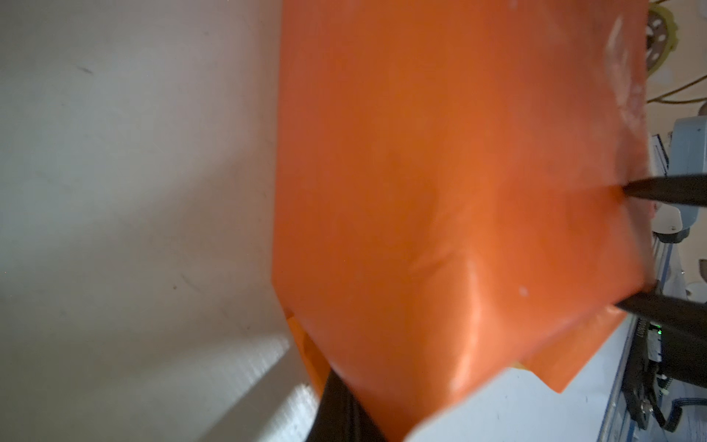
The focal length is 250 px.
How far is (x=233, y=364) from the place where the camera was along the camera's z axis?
0.090 metres

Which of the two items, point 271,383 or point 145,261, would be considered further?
point 271,383

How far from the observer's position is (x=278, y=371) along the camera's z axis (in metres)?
0.098

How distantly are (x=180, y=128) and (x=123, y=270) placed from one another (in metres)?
0.045

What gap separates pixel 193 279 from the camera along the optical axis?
83 millimetres

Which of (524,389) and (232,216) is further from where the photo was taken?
(524,389)

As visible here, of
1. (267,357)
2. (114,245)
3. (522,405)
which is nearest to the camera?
(114,245)

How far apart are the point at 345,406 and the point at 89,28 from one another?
0.124m

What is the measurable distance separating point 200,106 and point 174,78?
10 millimetres

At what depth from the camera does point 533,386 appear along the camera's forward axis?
196 mm

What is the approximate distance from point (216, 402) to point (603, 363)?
0.384 metres

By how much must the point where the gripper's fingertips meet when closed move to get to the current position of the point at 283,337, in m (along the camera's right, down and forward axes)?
(-0.027, -0.007, 0.006)

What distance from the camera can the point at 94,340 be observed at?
7.1 cm

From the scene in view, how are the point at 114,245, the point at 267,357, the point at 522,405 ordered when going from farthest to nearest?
the point at 522,405, the point at 267,357, the point at 114,245

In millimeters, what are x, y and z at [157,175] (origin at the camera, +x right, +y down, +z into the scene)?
(-62, -13, 78)

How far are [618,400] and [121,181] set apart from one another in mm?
482

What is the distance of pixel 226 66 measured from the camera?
9.0cm

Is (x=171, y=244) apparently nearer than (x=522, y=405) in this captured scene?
Yes

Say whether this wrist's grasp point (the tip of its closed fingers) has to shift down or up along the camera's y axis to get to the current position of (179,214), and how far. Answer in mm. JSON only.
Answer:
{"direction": "up", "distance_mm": 53}

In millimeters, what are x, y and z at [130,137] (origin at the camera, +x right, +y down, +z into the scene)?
(-68, -24, 75)

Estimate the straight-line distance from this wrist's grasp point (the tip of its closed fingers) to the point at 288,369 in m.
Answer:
0.027

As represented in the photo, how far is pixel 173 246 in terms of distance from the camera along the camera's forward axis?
8.0 cm

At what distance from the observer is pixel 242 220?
0.092 m

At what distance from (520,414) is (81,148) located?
27.8 cm

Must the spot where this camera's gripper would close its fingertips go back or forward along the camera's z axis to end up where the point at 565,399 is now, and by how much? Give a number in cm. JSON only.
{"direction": "forward", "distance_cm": 13.0}

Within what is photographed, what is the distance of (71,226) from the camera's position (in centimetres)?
6.8

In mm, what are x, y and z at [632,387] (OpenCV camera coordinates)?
(332, 185, 293)
